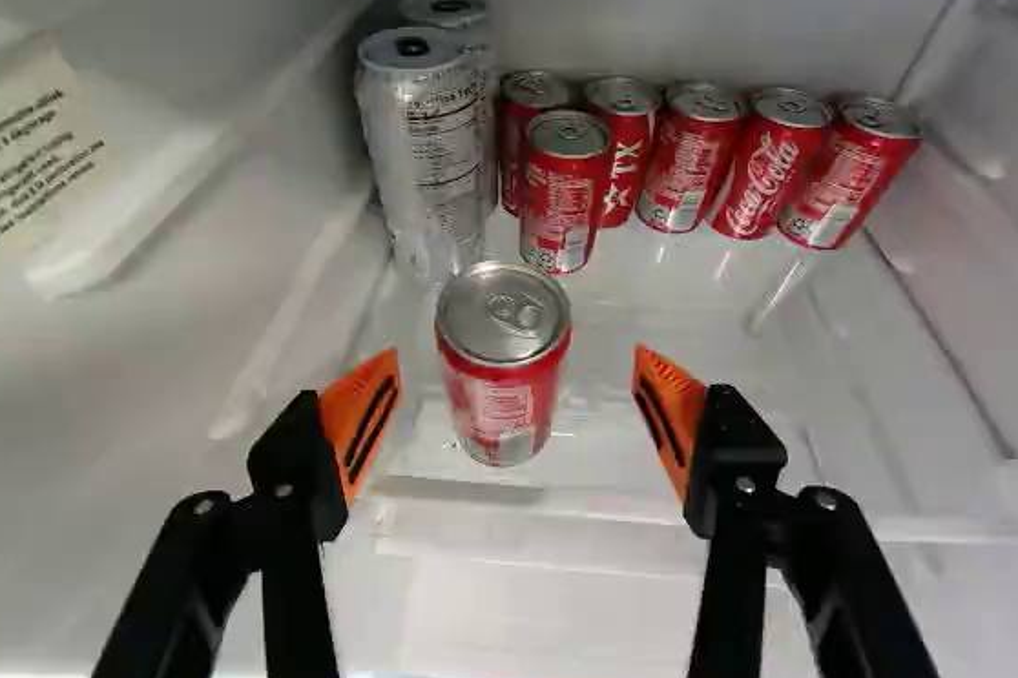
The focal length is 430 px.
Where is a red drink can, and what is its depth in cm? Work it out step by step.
Pixel: (500, 381)
Opposite edges: (440, 364), (562, 364)
Size in the image = 562 - 440 = 122 px
Real size ≈ 4.9 cm
Depth = focal length × real size / size in the image = 430 × 4.9 / 122 = 17.3 cm
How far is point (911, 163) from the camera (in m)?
0.311
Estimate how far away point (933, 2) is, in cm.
26.2
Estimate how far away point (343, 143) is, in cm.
23.7
